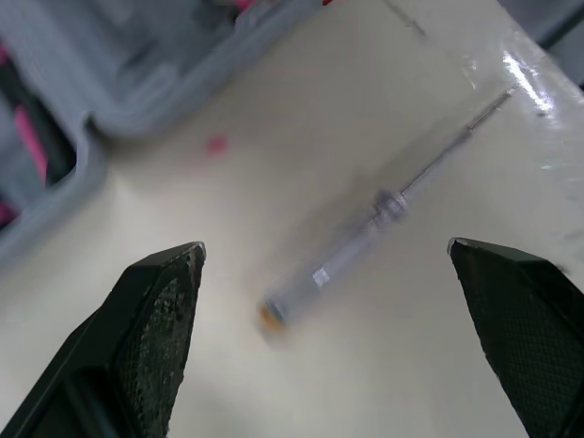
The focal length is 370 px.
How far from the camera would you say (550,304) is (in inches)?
2.49

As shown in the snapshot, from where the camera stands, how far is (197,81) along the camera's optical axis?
0.450 feet

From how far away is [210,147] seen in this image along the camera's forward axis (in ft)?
0.493

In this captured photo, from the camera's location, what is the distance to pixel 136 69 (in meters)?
0.140

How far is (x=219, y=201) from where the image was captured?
0.495ft

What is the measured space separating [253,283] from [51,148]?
0.093 m

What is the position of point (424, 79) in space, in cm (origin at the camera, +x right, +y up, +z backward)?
(5.4, 5.7, -14.9)

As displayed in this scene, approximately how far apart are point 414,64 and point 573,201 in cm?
8.3

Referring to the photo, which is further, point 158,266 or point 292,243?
point 292,243

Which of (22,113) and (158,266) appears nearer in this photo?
(158,266)

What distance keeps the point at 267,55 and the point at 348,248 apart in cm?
8.4

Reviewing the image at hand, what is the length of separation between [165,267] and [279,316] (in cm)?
8.2

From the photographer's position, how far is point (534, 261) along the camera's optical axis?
0.074 metres

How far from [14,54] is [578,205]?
22.7 centimetres

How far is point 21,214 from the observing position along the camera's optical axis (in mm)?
146

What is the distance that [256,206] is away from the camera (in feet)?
0.494

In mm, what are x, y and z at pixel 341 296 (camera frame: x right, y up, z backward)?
(20, -31, -146)

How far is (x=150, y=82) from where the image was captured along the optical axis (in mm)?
137

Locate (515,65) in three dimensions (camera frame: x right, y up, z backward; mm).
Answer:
(92, 63, -149)
